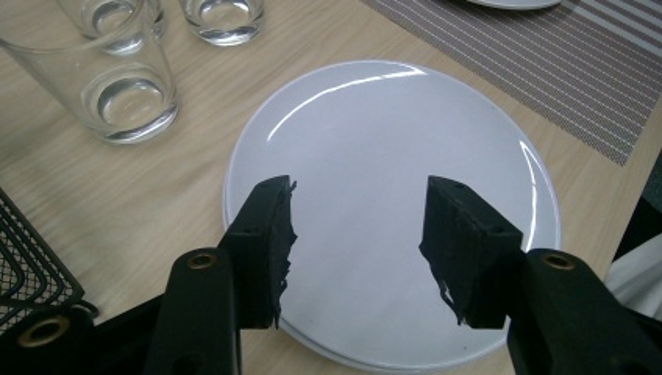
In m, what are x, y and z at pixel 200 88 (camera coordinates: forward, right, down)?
(0.256, -0.097, -0.075)

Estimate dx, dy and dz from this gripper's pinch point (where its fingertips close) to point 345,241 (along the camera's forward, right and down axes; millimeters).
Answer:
(93, 0, 27)

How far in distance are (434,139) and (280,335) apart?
0.548 ft

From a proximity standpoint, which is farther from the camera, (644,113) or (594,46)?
(594,46)

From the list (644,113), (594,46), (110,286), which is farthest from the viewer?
(594,46)

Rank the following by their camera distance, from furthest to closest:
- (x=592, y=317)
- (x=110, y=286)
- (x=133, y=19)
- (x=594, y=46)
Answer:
1. (x=594, y=46)
2. (x=110, y=286)
3. (x=133, y=19)
4. (x=592, y=317)

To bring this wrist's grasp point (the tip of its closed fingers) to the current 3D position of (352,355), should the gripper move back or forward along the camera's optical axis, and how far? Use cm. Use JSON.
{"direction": "forward", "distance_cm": 5.0}

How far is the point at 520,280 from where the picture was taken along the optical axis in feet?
0.23

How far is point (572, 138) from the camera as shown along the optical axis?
26.5cm

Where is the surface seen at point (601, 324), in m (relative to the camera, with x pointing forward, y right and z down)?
(0.053, 0.043, 0.022)

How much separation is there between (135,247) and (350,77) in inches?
7.14

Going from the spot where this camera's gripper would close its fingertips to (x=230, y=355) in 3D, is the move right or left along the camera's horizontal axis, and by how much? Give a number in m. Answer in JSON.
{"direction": "left", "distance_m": 0.025}

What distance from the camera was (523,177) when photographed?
0.732ft

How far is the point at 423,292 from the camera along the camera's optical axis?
0.635 ft

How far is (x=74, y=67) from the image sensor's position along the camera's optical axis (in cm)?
16.2

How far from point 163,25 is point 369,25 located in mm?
176

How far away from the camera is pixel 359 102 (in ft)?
0.82

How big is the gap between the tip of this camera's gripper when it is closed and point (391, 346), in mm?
95

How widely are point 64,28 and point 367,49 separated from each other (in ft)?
0.76

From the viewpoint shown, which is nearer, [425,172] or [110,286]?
[110,286]

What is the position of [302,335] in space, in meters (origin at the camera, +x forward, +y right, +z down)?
(0.167, -0.013, 0.073)

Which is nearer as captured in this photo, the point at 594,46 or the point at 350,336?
the point at 350,336

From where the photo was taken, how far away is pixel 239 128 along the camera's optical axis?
0.796 feet

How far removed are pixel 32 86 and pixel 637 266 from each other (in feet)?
1.62

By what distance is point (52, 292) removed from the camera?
0.535ft

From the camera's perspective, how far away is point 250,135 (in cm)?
21.5

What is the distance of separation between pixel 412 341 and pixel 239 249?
133mm
